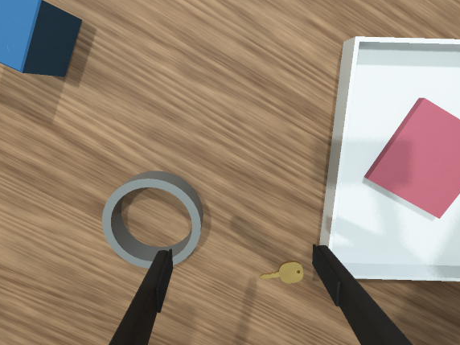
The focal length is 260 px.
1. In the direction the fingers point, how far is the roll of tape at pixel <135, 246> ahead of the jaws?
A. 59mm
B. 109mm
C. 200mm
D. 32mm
B
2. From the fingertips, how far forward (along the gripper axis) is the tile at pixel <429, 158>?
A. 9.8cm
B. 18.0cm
A
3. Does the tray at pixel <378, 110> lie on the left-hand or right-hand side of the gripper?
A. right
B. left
A
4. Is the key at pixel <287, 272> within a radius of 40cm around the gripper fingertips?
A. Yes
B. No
A
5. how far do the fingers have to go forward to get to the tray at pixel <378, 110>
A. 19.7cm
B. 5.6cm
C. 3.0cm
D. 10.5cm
D
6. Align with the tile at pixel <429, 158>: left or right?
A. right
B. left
A
